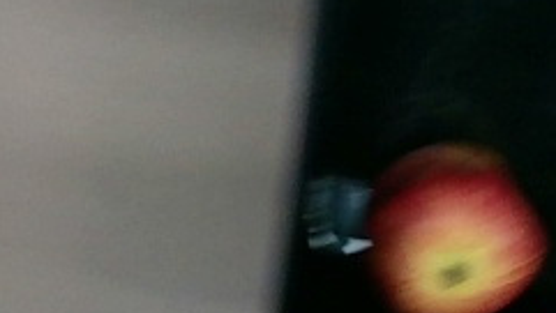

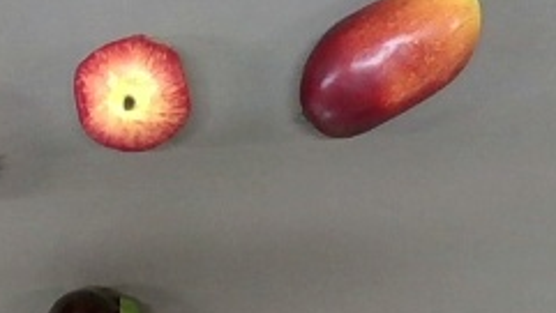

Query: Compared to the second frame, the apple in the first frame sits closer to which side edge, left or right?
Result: Right
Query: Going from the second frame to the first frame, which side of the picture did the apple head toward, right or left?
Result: Right
